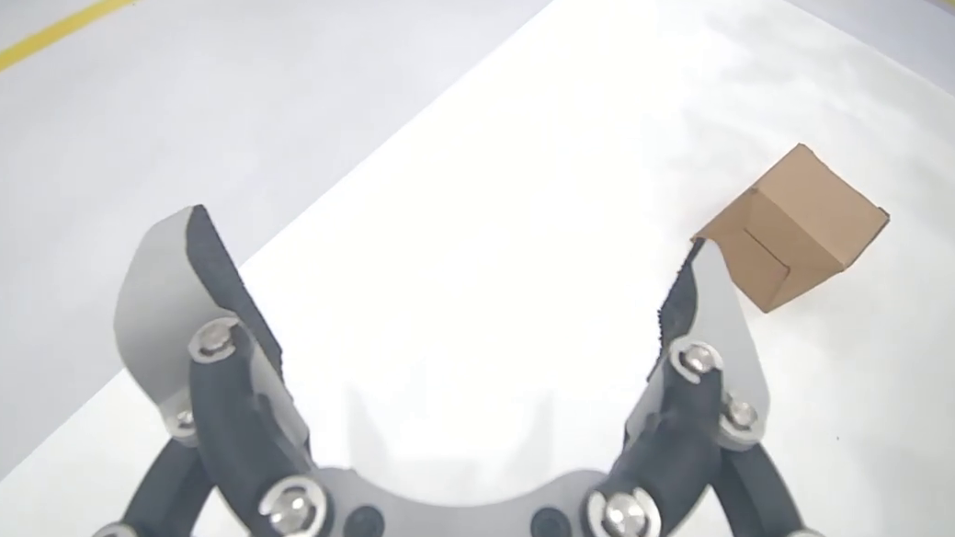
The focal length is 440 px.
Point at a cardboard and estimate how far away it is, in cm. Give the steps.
Position in the image: (801, 222)
Edge pixels: (755, 184), (834, 274)
Size in the image = √((834 − 755)² + (274 − 184)²) = 120 px
Actual size ≈ 7.8 cm
Distance from the camera = focal length × actual size ÷ size in the image = 440 × 7.8 ÷ 120 = 28.6 cm
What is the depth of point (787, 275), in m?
0.32
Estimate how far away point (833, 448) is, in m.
0.29
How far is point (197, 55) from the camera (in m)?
1.33
